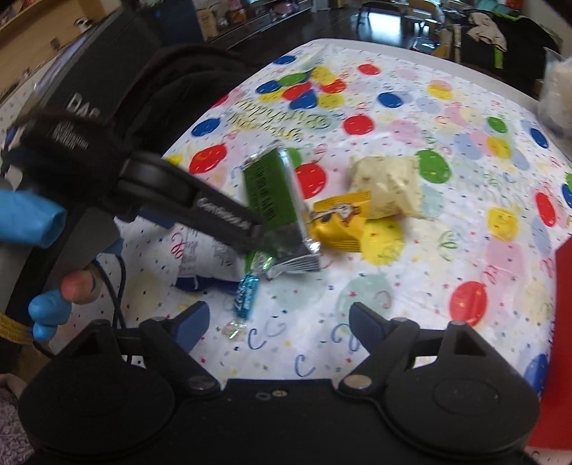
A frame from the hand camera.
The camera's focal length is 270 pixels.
Depth order question: does point (317, 346) come after point (282, 117) going away from the camera?
Answer: No.
I'd like the distance from the camera to point (433, 193).
Answer: Along the camera's viewing axis, point (433, 193) is 23.2 cm out.
Find how much deeper point (256, 45) is than point (474, 365) in this image.
Answer: In this image, point (256, 45) is behind point (474, 365) by roughly 222.3 cm.
